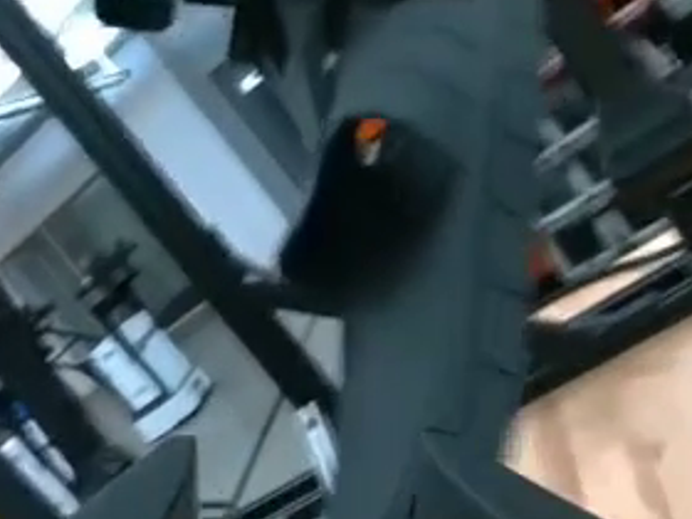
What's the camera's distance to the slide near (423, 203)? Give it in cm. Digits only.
23.2
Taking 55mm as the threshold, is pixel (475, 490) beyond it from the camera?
Yes.
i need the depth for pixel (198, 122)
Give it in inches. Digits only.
192.1
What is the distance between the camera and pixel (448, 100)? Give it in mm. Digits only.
244
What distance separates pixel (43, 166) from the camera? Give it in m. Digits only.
4.538
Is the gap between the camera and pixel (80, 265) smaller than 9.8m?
Yes.
